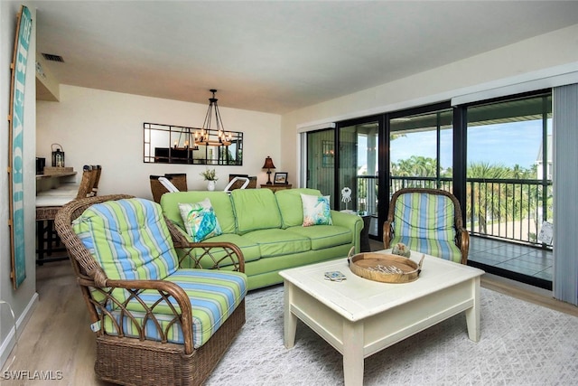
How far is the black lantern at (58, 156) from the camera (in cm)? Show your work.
Edges: (58, 143), (58, 167)
Real span ≈ 37.8 cm
Span in pixels = 167 − 143 = 24 px
Focal length ≈ 290 px
Distance from the camera = focal length × real span ÷ span in pixels = 290 × 37.8 ÷ 24 = 456.8 cm
